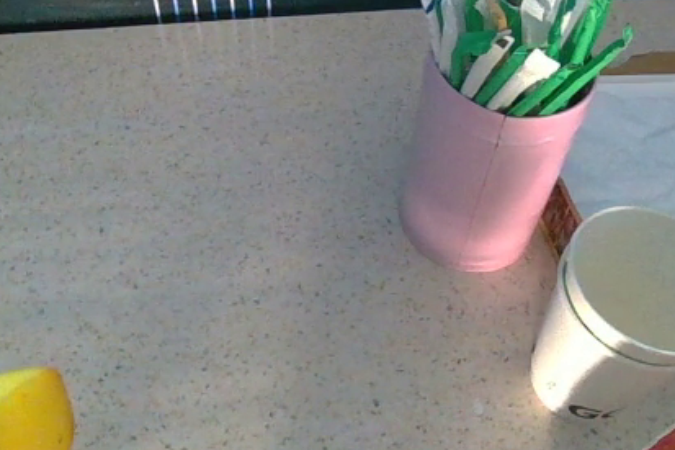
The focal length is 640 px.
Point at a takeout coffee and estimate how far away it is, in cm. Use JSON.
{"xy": [636, 313], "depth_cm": 38.6}
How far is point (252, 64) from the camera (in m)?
0.596
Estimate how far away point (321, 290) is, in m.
0.443
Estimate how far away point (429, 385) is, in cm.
40.4
